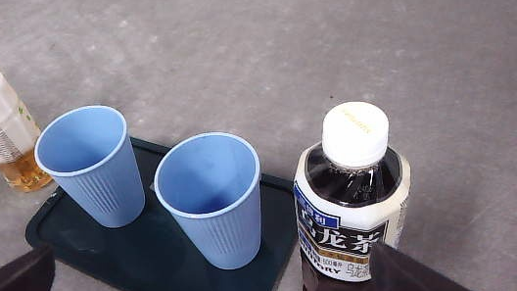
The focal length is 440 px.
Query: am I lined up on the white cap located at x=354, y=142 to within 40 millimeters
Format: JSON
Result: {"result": false}
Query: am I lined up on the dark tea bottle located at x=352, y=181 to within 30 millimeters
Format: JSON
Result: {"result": false}
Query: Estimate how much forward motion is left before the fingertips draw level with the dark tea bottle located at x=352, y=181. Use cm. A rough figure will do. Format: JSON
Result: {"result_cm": 10}
